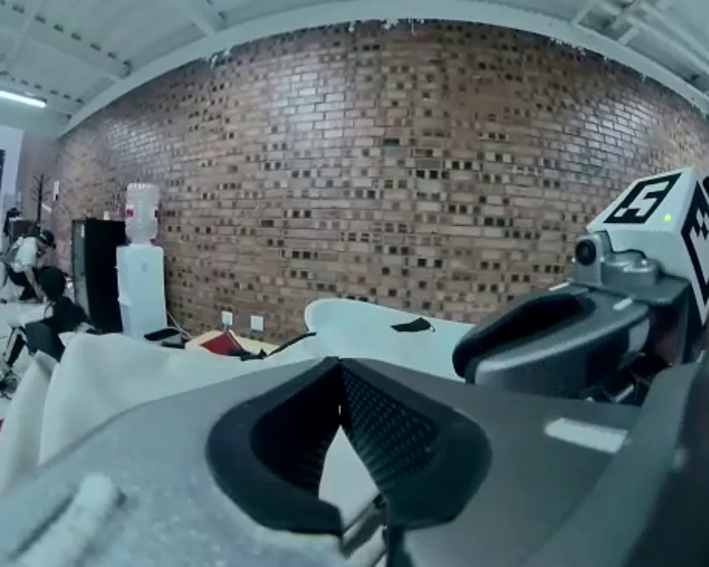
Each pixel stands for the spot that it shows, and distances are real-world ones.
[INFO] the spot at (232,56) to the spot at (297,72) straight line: 636 mm
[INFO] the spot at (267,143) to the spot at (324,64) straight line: 643 mm
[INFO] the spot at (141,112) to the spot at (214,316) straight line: 2039 mm
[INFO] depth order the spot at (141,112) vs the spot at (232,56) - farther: the spot at (141,112)
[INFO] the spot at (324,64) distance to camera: 1073 mm
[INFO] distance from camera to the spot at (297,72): 1101 mm
